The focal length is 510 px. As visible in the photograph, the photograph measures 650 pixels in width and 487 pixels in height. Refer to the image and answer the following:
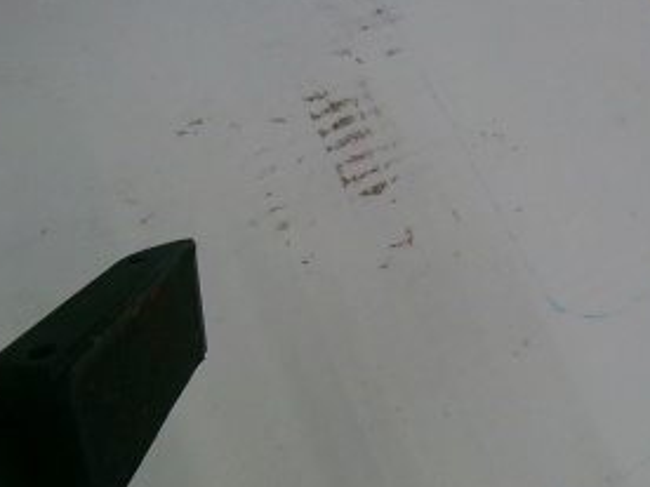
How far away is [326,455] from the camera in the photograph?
9.49 inches

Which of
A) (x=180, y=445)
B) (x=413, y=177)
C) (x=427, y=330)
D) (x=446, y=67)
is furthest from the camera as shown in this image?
(x=446, y=67)

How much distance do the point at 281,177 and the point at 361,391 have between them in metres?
0.12

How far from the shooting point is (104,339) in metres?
0.06

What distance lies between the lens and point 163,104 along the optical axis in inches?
11.46

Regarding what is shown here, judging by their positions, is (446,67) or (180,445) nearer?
(180,445)

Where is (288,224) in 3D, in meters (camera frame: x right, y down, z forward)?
(-0.018, -0.010, 0.274)

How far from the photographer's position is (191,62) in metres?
0.30

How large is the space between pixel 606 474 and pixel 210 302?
0.709 feet

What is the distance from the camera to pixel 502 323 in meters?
0.27

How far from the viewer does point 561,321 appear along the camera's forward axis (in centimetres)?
26.8

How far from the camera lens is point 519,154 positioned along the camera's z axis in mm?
297

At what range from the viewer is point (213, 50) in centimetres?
30.4

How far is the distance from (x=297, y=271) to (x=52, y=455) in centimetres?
20.7

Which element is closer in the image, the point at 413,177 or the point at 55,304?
the point at 55,304

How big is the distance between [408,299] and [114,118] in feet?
0.60

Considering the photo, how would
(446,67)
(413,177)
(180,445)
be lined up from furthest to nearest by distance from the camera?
(446,67), (413,177), (180,445)

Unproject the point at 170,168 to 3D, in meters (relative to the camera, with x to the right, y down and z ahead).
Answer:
(-0.080, -0.040, 0.280)

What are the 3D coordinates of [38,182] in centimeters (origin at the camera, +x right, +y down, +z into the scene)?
(-14.2, -3.1, 27.3)

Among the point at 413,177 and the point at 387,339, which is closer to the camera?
the point at 387,339

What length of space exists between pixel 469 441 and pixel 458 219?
4.55 inches

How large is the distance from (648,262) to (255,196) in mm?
230

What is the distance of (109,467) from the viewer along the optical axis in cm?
6.6
